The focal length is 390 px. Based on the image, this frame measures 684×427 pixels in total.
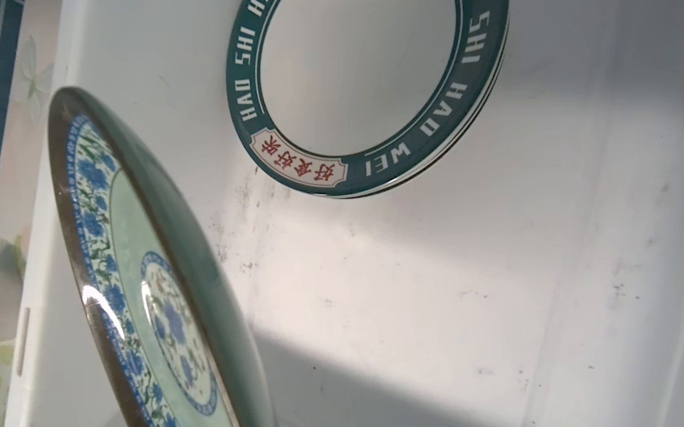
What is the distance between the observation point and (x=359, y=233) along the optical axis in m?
0.274

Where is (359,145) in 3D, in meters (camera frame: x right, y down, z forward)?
(0.009, -0.039, 0.259)

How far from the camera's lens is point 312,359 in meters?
0.277

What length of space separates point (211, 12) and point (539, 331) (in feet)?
0.920

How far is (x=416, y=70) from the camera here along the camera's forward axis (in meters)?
0.252

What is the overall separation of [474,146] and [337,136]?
82 mm

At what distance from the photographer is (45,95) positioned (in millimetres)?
452

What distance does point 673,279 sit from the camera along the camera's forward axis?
215 mm

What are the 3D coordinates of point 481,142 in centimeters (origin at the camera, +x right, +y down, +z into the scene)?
(8.0, -3.8, 25.5)

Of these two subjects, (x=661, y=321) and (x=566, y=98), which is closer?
(x=661, y=321)

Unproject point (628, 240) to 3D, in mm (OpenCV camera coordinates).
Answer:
(141, 14, 225)

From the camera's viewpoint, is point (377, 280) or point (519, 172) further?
point (377, 280)

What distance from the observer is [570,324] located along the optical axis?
0.753 ft

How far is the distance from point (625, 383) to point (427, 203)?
130 millimetres

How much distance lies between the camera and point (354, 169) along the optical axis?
0.253 meters

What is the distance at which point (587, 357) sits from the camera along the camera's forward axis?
22.5 cm

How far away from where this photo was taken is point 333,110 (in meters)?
0.269

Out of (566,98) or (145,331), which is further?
(566,98)

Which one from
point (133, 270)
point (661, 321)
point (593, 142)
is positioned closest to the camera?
point (133, 270)

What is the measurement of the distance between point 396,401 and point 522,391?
7.2 centimetres

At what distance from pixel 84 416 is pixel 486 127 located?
299 millimetres

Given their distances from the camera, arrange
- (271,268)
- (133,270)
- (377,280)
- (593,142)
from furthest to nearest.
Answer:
(271,268) → (377,280) → (593,142) → (133,270)

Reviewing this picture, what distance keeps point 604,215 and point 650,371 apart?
74mm
